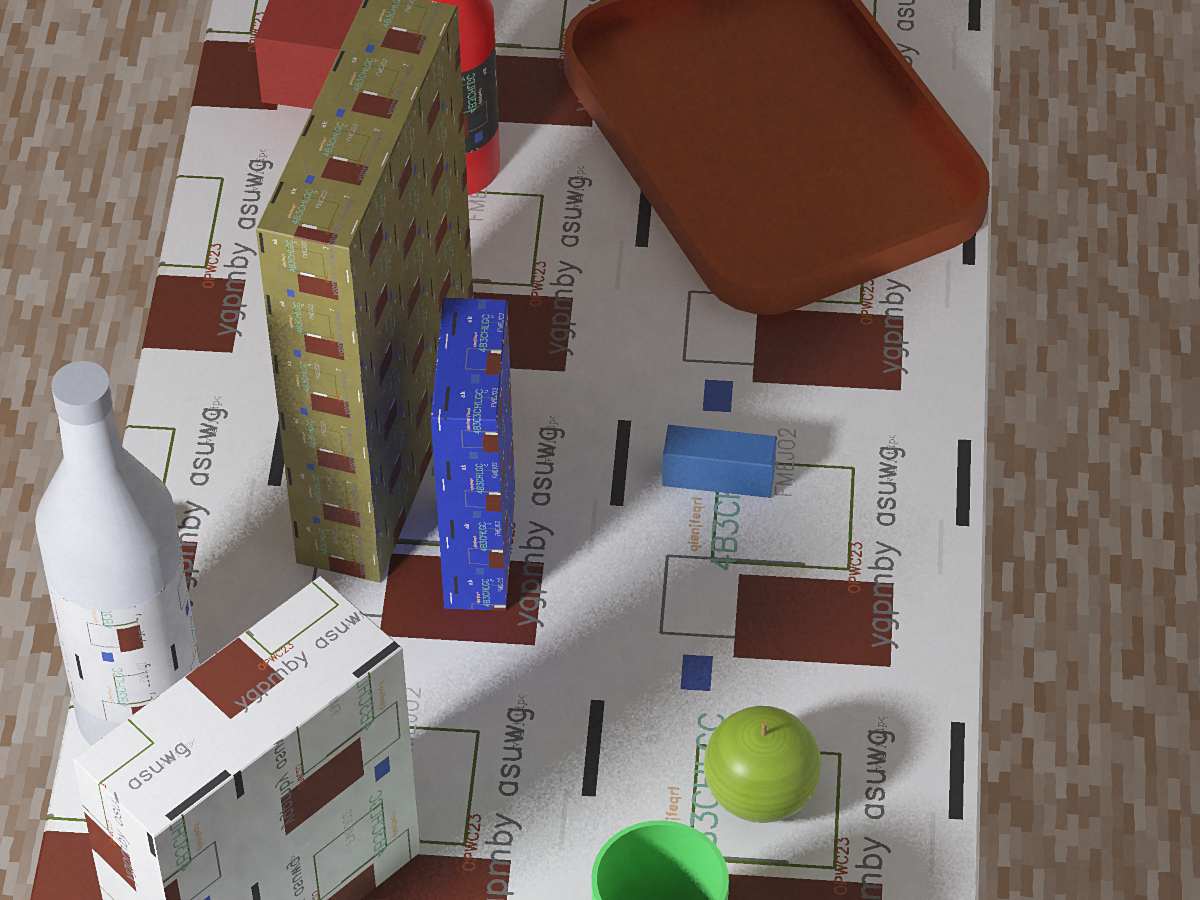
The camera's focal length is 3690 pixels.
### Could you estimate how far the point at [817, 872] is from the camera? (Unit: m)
2.09 metres.

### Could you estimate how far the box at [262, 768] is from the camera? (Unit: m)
1.91 metres.

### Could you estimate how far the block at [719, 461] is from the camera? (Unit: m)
2.24 metres.

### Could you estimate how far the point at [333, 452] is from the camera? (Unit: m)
2.13 metres.

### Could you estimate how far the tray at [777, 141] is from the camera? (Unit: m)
2.44 metres.

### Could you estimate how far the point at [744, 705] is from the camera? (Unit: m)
2.16 metres.

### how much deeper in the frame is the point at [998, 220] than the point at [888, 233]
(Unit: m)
1.13 metres.

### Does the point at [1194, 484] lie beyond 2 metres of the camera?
Yes.

